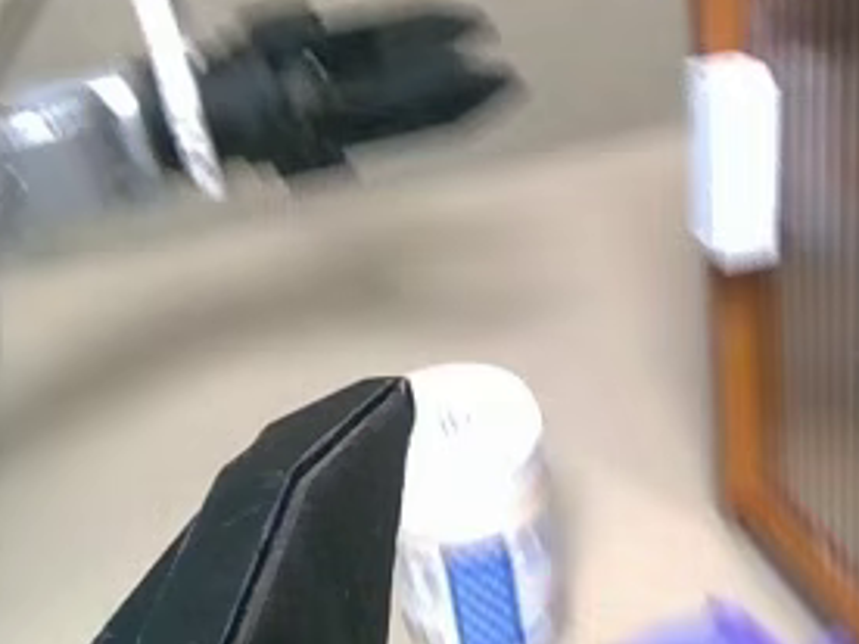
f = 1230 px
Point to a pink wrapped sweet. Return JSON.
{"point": null}
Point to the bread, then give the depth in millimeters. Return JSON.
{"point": null, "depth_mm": null}
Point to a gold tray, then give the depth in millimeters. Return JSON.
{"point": null, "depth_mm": null}
